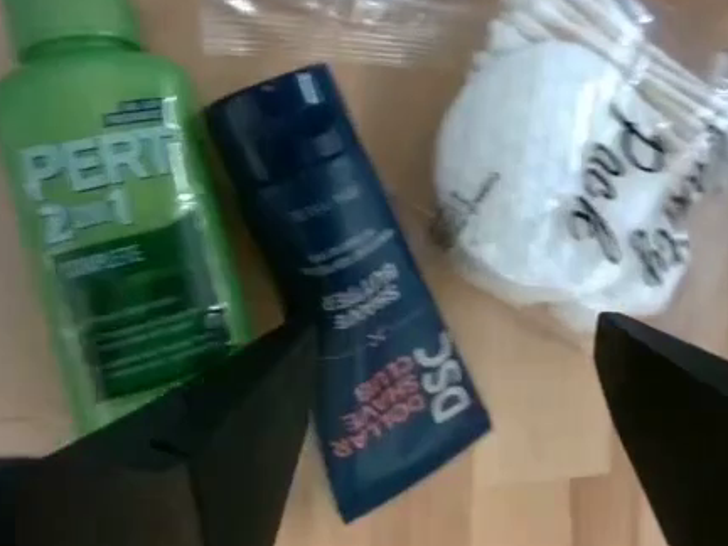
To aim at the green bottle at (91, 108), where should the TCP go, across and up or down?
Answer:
6.9 cm left; 4.5 cm up
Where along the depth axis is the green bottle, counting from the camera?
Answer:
9.7 cm
